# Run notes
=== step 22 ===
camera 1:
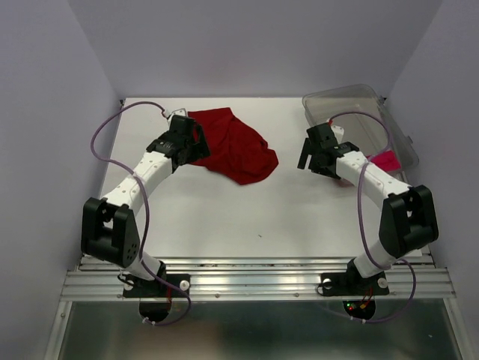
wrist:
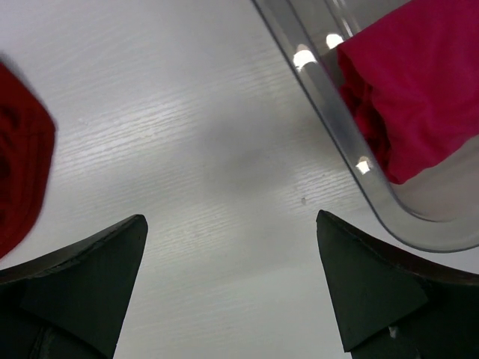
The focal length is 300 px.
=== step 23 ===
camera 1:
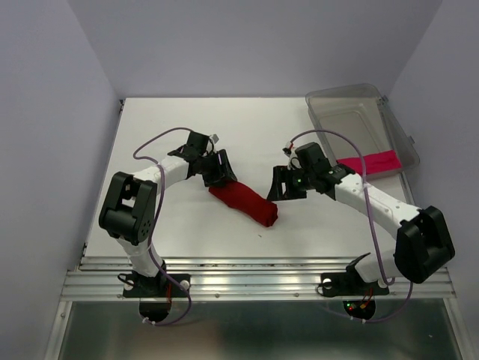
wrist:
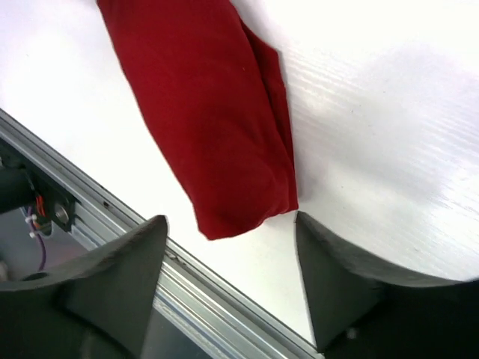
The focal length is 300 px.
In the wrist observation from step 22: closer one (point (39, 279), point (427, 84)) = point (39, 279)
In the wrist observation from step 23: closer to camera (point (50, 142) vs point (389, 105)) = point (389, 105)
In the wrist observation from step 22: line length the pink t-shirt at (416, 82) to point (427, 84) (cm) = 0.6
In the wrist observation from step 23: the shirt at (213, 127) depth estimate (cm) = 18.3
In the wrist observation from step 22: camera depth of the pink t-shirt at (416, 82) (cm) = 15.5
